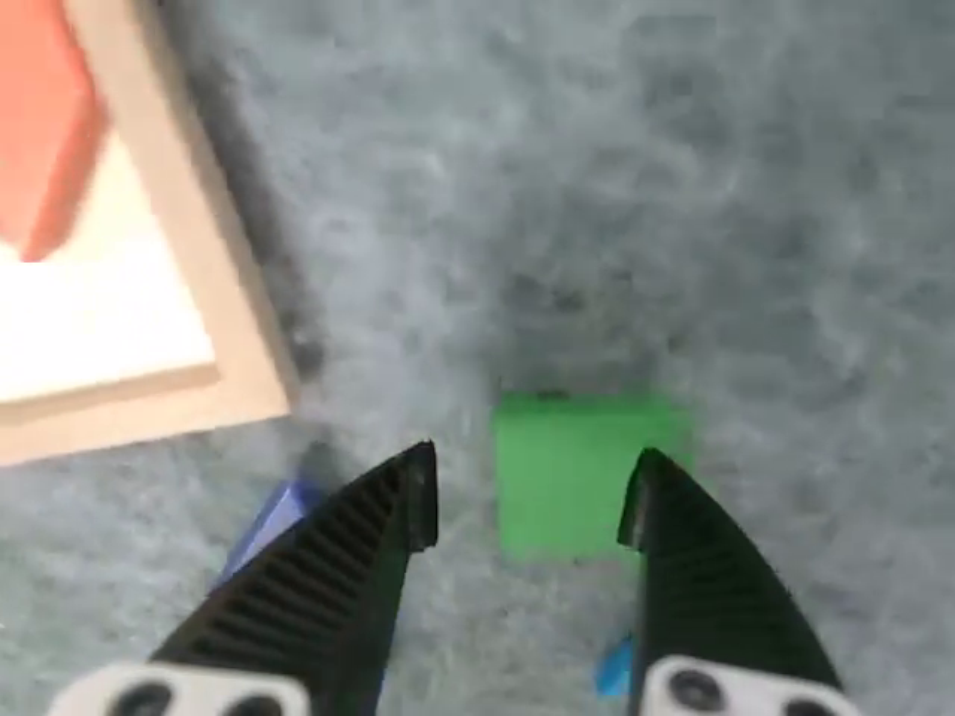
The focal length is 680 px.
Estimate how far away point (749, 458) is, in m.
0.14
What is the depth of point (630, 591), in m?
0.15
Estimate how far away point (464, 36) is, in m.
0.11
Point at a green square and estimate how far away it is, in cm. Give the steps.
Location: (585, 470)
Edge pixels: (590, 397), (590, 557)
Apparent span = 557 − 397 = 160 px
True span ≈ 3.3 cm
Distance = focal length × true span ÷ apparent span = 680 × 3.3 ÷ 160 = 14.0 cm
